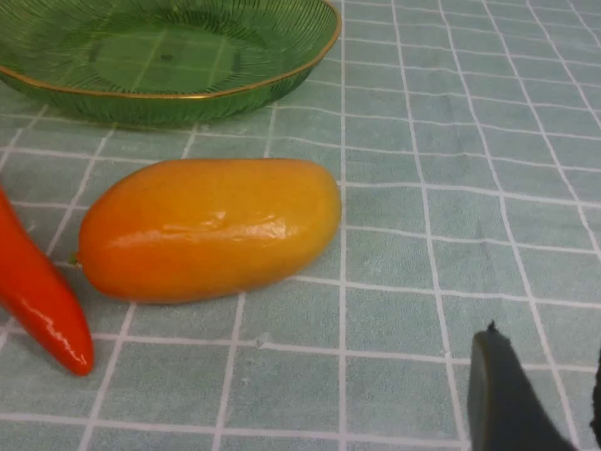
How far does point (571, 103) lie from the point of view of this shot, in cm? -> 42.8cm
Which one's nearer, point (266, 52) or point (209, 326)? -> point (209, 326)
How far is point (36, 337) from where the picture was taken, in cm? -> 23.6cm
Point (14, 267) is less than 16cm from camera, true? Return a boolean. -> false
